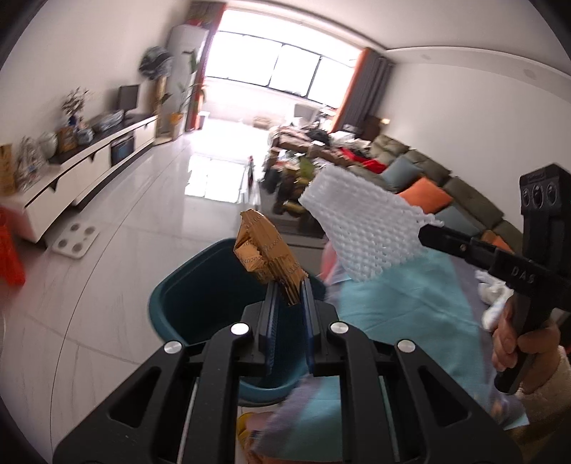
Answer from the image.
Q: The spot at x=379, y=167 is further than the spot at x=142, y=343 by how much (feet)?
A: 5.9 feet
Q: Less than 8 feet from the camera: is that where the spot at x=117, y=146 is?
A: Yes
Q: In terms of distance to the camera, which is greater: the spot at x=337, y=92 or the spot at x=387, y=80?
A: The spot at x=337, y=92
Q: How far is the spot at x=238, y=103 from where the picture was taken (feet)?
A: 13.3 feet
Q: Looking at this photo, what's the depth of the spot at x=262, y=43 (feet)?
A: 10.8 feet
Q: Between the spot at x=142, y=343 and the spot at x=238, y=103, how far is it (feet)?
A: 15.3 feet
